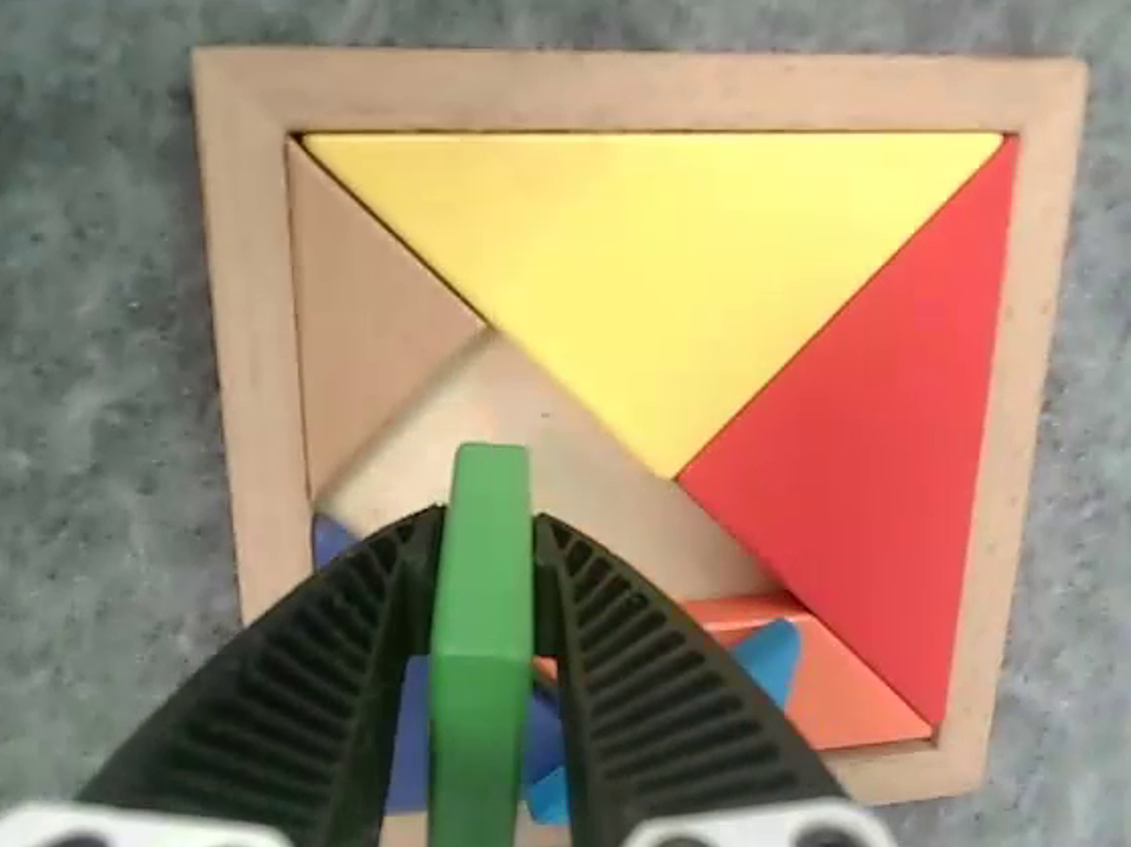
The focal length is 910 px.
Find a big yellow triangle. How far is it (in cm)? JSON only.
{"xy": [661, 268], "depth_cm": 12.5}
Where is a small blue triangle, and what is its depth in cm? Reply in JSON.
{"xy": [771, 653], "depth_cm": 13.9}
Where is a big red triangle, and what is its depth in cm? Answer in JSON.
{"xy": [842, 475], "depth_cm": 13.8}
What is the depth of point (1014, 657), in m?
0.164
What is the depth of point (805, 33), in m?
0.129
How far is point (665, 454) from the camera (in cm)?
13.3
